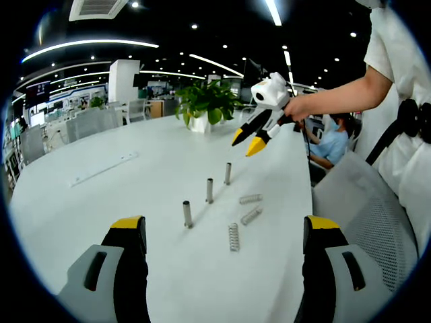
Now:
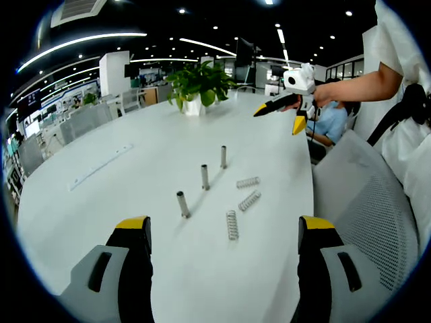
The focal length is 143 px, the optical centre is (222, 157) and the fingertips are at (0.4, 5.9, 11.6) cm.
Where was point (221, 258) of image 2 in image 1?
[222, 267]
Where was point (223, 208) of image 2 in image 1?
[226, 221]
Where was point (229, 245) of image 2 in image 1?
[230, 256]
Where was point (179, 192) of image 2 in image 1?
[185, 201]
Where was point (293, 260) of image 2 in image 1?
[296, 265]
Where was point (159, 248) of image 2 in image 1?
[158, 253]
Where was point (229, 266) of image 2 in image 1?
[229, 276]
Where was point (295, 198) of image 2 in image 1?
[294, 214]
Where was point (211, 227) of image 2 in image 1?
[213, 238]
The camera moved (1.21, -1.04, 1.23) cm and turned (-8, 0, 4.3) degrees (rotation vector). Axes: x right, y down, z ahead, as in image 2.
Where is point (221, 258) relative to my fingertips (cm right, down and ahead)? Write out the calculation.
Match in image 1: (222, 267)
Lens distortion: too large to triangulate
Estimated depth ≈ 16.8 cm
Right of the camera ≈ -0.1 cm
Down from the camera ≈ 14.5 cm
From the fingertips = (right, down, depth) − fingertips = (-0.1, 14.5, 16.8) − (0.4, 5.9, 11.6) = (-0.5, 8.6, 5.2) cm
Would closing now pinch that exact spot? no
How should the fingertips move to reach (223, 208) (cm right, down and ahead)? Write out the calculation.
Match in image 1: (226, 221)
Lens distortion: too large to triangulate
Estimated depth ≈ 24.9 cm
Right of the camera ≈ 0.3 cm
Down from the camera ≈ 9.4 cm
From the fingertips = (right, down, depth) − fingertips = (0.3, 9.4, 24.9) − (0.4, 5.9, 11.6) = (-0.1, 3.5, 13.3) cm
Would closing now pinch that exact spot? no
